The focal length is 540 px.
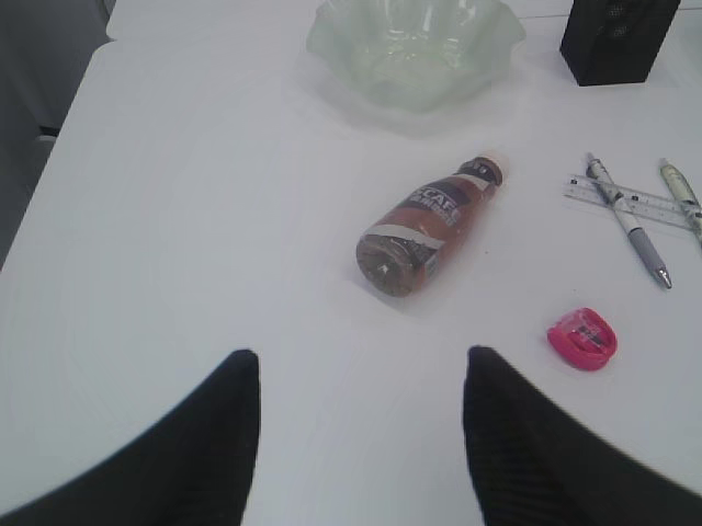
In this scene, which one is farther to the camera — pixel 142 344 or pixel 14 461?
pixel 142 344

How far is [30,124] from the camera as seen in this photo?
146.8cm

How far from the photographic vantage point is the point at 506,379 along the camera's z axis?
0.329ft

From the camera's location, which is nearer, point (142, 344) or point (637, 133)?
point (142, 344)

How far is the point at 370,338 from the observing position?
396 mm

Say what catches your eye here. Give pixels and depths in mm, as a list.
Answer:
- coffee [428,228]: 384 mm

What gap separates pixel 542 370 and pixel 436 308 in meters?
0.086

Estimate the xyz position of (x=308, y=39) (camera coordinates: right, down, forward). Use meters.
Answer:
(-0.044, -0.206, 0.544)

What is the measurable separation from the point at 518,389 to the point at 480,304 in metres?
0.323

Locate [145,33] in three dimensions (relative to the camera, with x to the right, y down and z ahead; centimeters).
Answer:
(-25.3, -25.9, 66.6)

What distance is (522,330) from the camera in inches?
15.64

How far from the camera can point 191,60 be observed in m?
0.625

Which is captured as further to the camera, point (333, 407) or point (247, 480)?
point (333, 407)

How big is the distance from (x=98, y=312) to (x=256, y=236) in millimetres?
135

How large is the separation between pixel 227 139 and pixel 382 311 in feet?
0.818

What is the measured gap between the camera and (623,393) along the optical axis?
366 millimetres

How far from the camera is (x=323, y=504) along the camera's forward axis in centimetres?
32.9

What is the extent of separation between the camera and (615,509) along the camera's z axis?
0.207ft
